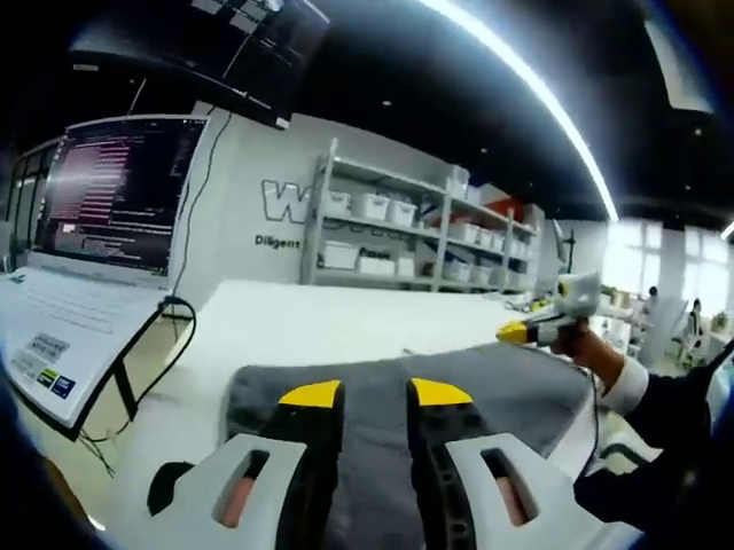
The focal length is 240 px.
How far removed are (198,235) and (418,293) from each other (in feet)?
7.096

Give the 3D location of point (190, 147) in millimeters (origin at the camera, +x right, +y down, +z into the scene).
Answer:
(-237, -167, 221)

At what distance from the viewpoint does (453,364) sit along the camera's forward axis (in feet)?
1.507

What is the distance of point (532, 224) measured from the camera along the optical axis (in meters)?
4.346

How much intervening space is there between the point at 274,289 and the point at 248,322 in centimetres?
45.4

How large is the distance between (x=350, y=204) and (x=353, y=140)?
3.292 ft

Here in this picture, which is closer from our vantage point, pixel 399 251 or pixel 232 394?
pixel 232 394

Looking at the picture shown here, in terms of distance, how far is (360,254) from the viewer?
10.084 ft

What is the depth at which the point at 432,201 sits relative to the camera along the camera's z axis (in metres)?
3.281

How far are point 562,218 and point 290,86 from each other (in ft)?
22.038

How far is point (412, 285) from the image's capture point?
3.458m

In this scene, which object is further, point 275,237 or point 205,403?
point 275,237

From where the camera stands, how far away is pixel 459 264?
3250 millimetres

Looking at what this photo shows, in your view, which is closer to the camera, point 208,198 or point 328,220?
point 208,198

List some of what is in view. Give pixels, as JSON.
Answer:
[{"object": "dark jacket sleeve", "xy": [671, 418]}, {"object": "white shirt cuff", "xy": [626, 385]}]

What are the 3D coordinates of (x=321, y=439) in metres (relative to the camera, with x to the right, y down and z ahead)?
(-0.016, 0.053, 0.065)

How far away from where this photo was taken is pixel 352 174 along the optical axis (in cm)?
257.9

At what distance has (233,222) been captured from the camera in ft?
7.565
